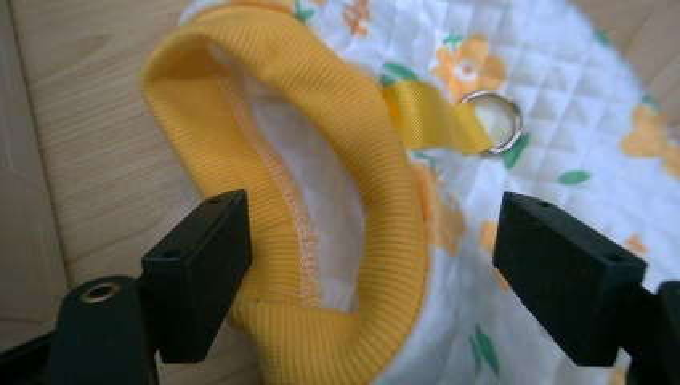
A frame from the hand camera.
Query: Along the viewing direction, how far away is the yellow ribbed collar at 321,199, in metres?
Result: 0.105 metres
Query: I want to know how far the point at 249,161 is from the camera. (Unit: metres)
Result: 0.102 metres
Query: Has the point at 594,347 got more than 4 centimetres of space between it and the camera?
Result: yes
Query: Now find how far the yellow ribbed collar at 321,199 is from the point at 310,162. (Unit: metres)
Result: 0.012 metres
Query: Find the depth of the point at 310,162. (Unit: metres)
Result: 0.107 metres
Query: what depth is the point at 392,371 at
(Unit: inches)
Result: 2.9 inches
